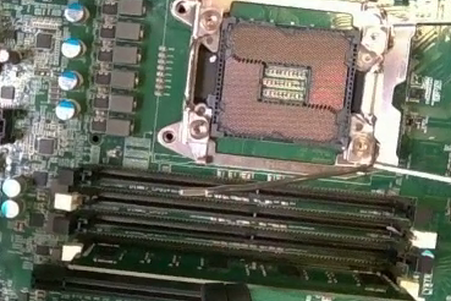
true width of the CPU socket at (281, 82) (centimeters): 5.8
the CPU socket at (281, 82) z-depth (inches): 8.2
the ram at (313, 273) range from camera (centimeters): 19.9
